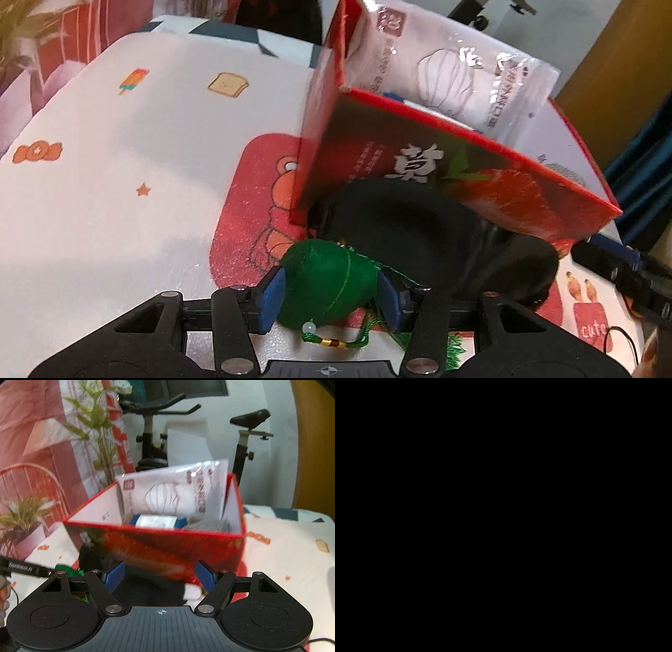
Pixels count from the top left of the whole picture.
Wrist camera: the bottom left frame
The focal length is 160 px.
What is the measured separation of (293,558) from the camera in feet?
0.739

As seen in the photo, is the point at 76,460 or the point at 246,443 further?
the point at 246,443

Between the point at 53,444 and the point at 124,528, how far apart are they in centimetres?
52.9

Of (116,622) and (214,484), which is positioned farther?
(214,484)

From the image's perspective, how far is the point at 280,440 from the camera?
58.0cm

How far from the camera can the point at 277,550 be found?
25.8 cm

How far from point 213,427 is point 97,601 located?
116.5 cm

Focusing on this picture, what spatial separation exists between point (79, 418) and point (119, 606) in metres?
0.749

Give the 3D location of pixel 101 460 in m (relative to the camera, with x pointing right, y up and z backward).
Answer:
(-0.289, 0.319, -0.670)

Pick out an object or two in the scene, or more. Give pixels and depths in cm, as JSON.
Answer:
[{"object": "blue-ended roll", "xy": [158, 521], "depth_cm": 32.8}, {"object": "mask packet", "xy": [176, 493], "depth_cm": 34.3}]

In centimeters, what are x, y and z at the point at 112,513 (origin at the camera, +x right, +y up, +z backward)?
(-12.3, 3.1, -38.2)

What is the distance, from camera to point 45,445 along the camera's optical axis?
39.6cm

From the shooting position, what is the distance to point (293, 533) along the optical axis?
281 millimetres

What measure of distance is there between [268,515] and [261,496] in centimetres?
82.2

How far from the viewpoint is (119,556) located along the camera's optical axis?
0.772 ft

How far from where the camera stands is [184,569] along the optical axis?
0.200 m

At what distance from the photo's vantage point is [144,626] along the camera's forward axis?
0.051 m
